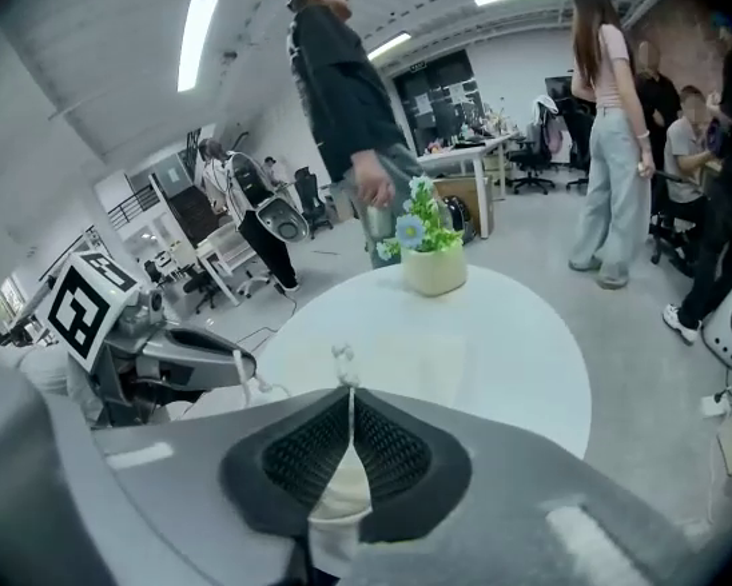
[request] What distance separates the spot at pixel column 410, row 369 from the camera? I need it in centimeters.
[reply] 24.2 centimeters
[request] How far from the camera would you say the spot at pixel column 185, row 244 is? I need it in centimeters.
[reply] 348.3 centimeters
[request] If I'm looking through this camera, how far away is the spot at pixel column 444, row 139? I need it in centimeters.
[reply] 168.5 centimeters
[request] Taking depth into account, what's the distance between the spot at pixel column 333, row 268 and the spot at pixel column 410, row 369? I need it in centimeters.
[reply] 191.5 centimeters
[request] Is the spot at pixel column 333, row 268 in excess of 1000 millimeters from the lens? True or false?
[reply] True
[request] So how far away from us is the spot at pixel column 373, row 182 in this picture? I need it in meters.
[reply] 0.493 meters
